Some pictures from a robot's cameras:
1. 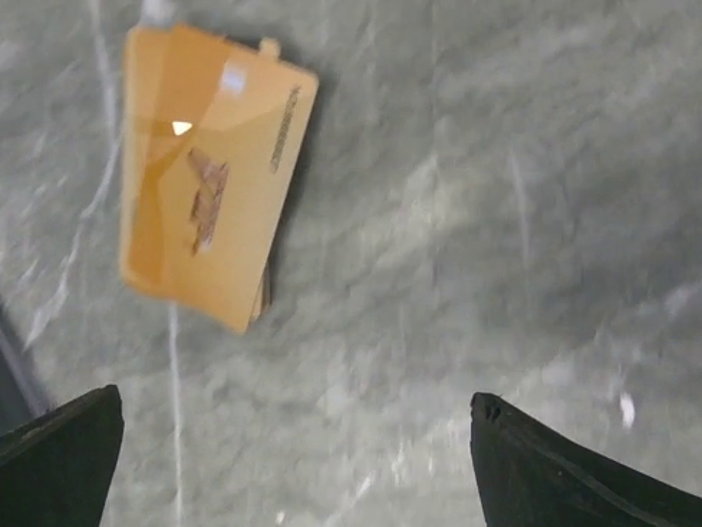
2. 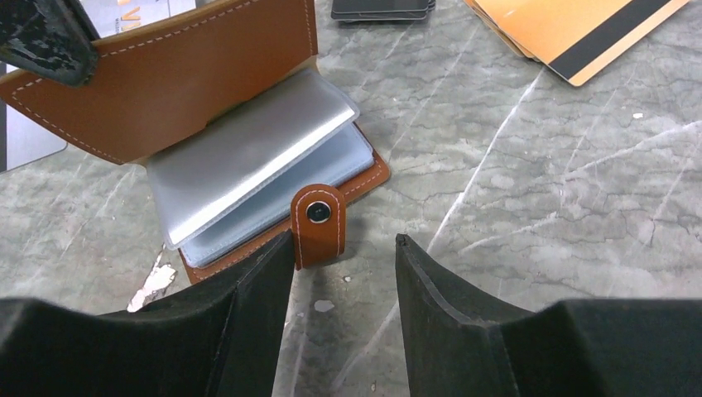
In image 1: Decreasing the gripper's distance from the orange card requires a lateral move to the left.
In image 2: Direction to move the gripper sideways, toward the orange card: right.
